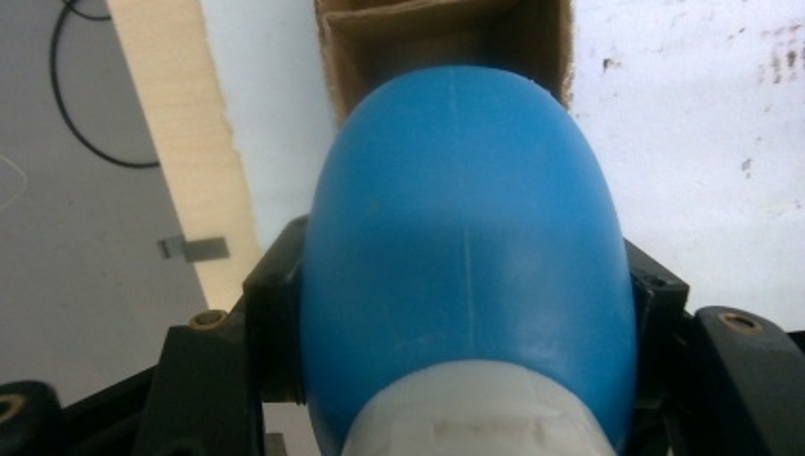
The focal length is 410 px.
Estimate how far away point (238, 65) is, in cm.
33.4
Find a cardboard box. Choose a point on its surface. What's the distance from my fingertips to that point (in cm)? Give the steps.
Where the fingertips would meet: at (437, 255), depth ≈ 11.4 cm
Cardboard box: at (485, 40), depth ≈ 31.1 cm
Forward = object depth - fingertip depth = 31.1 - 11.4 = 19.7 cm
Right of the fingertips ≈ 5.3 cm
Down from the fingertips ≈ -14.9 cm
Straight-line distance = sqrt(forward^2 + right^2 + down^2) = sqrt(19.7^2 + 5.3^2 + (-14.9)^2) = 25.3 cm
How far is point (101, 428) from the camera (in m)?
0.07
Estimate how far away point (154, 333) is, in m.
1.17
